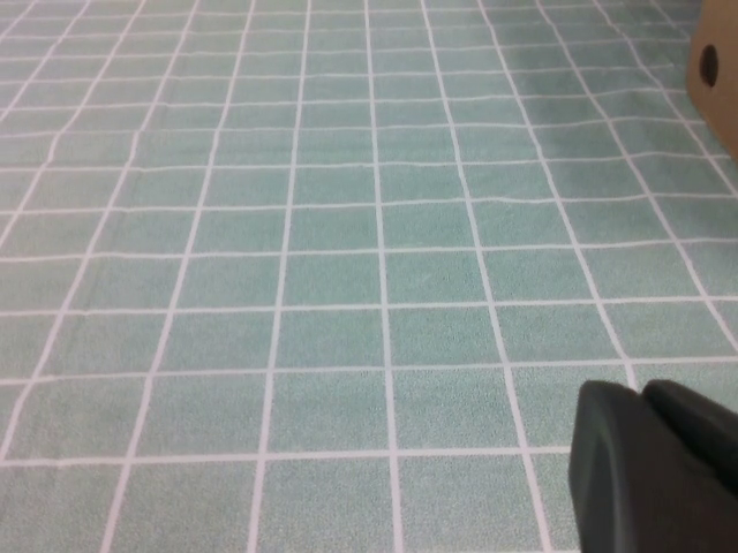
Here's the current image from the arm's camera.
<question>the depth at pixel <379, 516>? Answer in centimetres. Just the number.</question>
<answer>23.2</answer>
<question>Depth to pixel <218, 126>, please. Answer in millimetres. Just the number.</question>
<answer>435</answer>
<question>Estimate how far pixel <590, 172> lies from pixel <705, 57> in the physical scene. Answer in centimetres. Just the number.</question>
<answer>11.2</answer>
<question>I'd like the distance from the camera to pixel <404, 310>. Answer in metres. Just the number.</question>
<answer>0.306</answer>
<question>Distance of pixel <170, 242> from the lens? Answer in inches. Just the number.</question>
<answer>13.7</answer>
